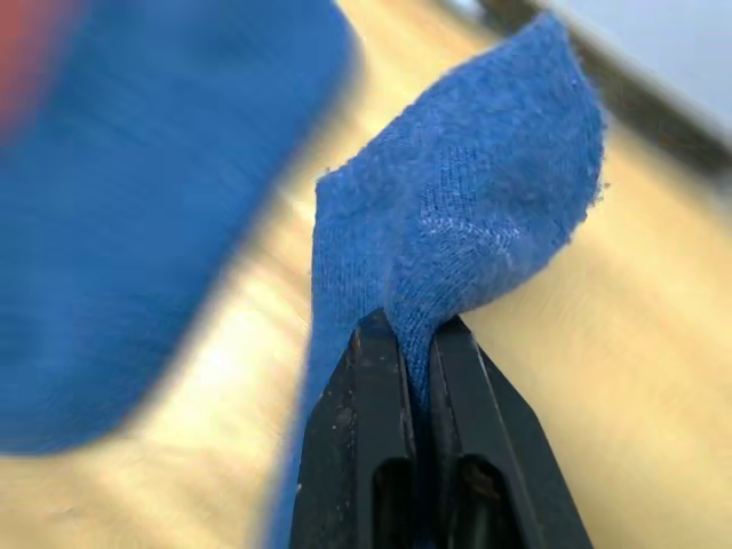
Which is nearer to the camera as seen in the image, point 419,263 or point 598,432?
point 419,263

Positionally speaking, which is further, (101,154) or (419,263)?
(101,154)

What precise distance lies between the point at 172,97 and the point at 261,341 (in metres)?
0.102

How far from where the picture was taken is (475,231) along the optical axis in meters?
0.082

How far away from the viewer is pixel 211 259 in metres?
0.156

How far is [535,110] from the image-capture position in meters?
0.086

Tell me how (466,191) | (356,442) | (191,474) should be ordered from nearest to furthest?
(356,442)
(466,191)
(191,474)

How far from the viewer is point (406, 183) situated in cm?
9.5

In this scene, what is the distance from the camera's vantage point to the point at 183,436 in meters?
0.144

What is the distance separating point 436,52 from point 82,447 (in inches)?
7.93

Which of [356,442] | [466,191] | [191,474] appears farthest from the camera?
[191,474]

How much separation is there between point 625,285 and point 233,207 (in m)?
0.155

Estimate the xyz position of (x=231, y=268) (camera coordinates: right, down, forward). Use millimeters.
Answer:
(-49, -1, 160)

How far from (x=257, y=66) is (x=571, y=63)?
0.134 meters

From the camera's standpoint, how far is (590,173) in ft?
0.300

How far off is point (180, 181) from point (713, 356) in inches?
8.46

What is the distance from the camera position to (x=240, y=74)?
180 millimetres

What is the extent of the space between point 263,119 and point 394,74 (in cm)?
5.8

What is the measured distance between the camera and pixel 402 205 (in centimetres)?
9.4

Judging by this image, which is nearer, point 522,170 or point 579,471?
point 522,170

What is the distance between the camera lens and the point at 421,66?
190 millimetres

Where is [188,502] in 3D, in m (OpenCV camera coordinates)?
(-0.057, 0.073, 0.139)

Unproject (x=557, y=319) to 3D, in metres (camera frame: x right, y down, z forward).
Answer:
(0.072, 0.019, 0.170)
